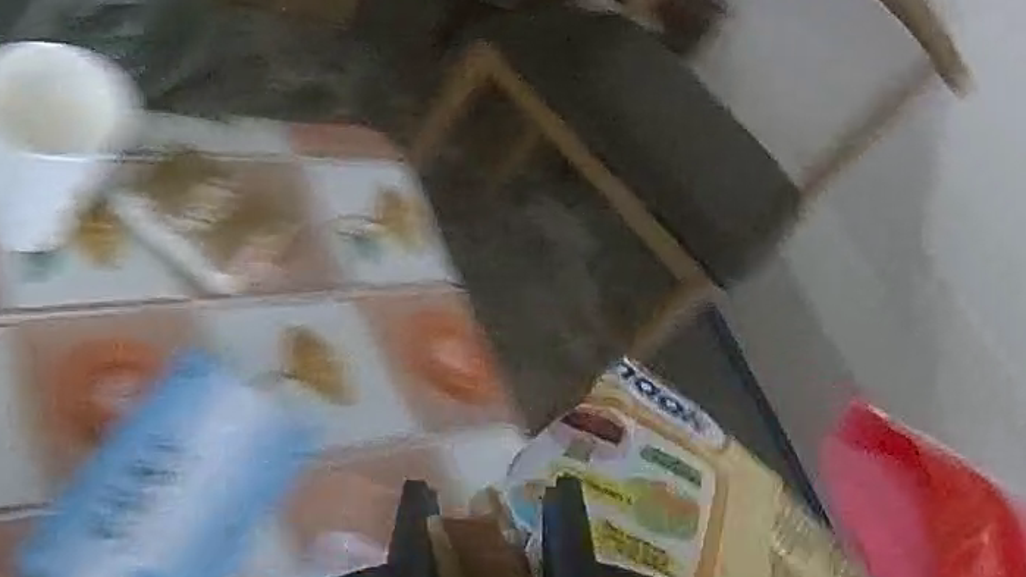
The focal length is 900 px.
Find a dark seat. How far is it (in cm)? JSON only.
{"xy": [631, 99], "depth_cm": 106.1}
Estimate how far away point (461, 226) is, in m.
1.42
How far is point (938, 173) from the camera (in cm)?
132.9
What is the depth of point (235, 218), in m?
0.46
